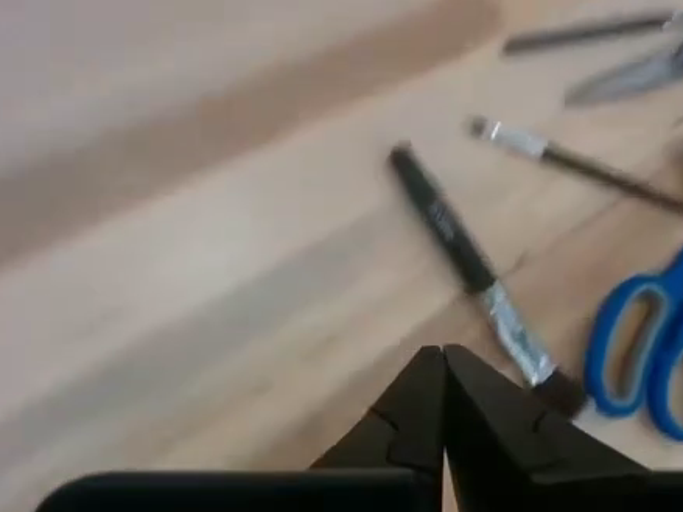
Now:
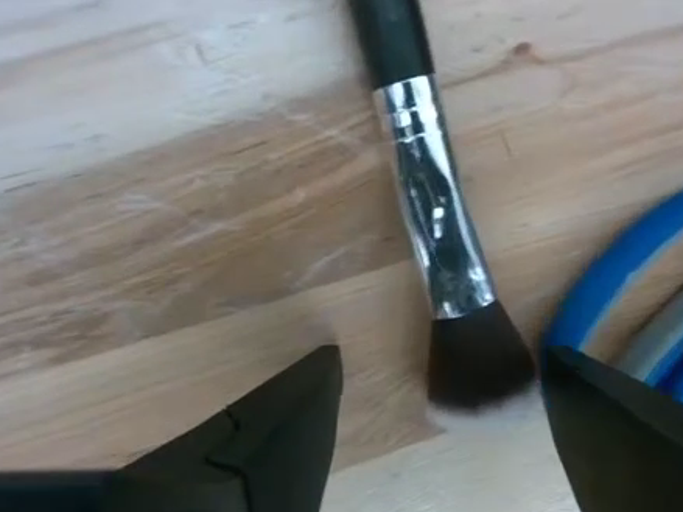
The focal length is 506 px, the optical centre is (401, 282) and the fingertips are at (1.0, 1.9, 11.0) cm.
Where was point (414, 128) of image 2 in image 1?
[495, 304]
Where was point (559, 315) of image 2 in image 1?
[586, 367]
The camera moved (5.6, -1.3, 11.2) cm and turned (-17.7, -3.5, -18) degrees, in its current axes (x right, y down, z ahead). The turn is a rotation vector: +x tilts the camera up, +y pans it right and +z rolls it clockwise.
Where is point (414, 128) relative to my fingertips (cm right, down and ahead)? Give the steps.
Match in image 1: (495, 304)
Lens distortion: small
Corrected for the turn = (495, 304) rotated by (17.7, 3.5, 18) degrees = (543, 181)
Shift in x = 543 - 414 = 129 px
Pixels from centre = 543 - 401 = 142 px
Depth = (focal length × move right - pixels from centre × move ahead) / shift = (506 × 5.6 - 142 × 11.2) / 129 = (2833.6 - 1590.4) / 129 = 1243.2 / 129 = 9.6 cm
Right of the camera = (x - centre x) × depth / focal length = (414 - 401) × 9.6 / 506 = 0.2 cm
Down from the camera = (y - centre y) × depth / focal length = (128 - 282) × 9.6 / 506 = -2.9 cm
Offset = (right, down, depth) - fingertips = (0.2, -2.9, 9.6) - (1.0, 1.9, 11.0) = (-0.8, -4.8, -1.4) cm
Would the fingertips close on that exact spot? no
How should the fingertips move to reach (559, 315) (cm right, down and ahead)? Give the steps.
Match in image 1: (586, 367)
Lens distortion: small
Corrected for the turn = (586, 367) rotated by (17.7, 3.5, 18) degrees = (606, 270)
Shift in x = 606 - 559 = 47 px
Pixels from centre = 606 - 401 = 205 px
Depth = (focal length × move right - pixels from centre × move ahead) / shift = (506 × 5.6 - 205 × 11.2) / 47 = (2833.6 - 2296) / 47 = 537.6 / 47 = 11.4 cm
Right of the camera = (x - centre x) × depth / focal length = (559 - 401) × 11.4 / 506 = 3.6 cm
Down from the camera = (y - centre y) × depth / focal length = (315 - 282) × 11.4 / 506 = 0.7 cm
Offset = (right, down, depth) - fingertips = (3.6, 0.7, 11.4) - (1.0, 1.9, 11.0) = (2.6, -1.2, 0.4) cm
Would the fingertips close on that exact spot? maybe
